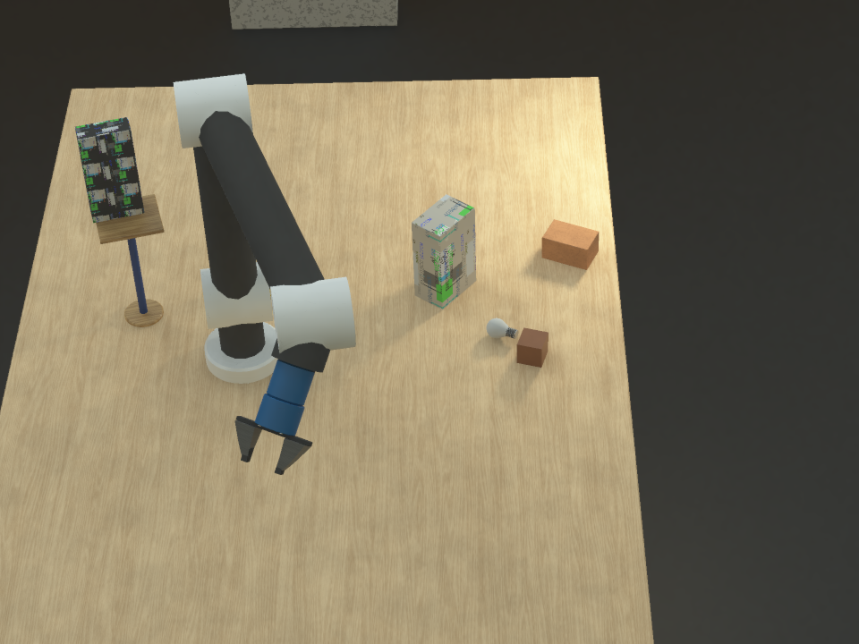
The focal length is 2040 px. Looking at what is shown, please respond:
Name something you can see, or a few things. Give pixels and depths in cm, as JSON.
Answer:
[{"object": "box", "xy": [444, 251], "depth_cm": 345.6}, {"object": "block", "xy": [532, 347], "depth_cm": 339.9}]

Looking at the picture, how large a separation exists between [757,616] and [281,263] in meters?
1.443

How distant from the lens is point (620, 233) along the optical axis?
4.698 metres

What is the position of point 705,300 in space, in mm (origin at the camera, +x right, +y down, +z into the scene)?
(612, -49, 4524)

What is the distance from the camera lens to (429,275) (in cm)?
350.4

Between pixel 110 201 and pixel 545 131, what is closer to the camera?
pixel 110 201

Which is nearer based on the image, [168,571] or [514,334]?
[168,571]

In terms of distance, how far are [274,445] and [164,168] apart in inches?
30.40

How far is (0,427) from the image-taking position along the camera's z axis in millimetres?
3360

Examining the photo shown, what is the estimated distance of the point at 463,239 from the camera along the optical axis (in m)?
3.492

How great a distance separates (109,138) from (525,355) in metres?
0.774

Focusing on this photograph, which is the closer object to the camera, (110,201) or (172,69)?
(110,201)

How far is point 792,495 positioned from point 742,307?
0.562 m

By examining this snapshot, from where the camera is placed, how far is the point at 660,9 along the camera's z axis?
17.583 feet

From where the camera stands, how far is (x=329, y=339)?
2.836m

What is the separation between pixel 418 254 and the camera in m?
3.492

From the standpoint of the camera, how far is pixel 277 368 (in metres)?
2.855

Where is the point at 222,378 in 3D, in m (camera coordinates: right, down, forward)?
(-0.347, 0.095, 3.418)
